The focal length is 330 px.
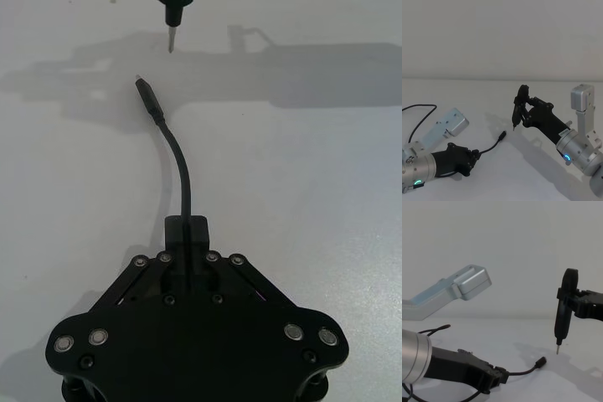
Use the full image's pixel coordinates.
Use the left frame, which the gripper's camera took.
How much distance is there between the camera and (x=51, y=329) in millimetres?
142

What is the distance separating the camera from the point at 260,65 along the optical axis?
0.261 m

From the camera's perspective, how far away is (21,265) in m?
0.154

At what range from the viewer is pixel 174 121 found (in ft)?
0.719

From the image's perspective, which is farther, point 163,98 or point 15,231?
point 163,98

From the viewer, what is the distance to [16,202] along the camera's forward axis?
0.562 ft

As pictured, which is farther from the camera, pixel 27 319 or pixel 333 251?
pixel 333 251

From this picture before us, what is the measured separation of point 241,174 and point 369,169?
8.9cm

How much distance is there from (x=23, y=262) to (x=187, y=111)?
0.139 meters

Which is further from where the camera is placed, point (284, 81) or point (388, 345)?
point (284, 81)

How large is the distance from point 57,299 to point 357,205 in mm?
178

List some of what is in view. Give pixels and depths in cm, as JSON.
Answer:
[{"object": "slim plug", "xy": [148, 95], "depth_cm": 22.2}]

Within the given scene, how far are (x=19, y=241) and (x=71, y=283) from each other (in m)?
0.036

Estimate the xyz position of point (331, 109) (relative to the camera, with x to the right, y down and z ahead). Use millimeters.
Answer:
(95, -68, 248)

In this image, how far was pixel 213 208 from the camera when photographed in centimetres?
18.9

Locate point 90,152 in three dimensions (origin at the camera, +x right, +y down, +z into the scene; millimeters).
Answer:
(-68, -30, 196)

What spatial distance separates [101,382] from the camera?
0.288 ft

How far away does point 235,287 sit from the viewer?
13.5cm
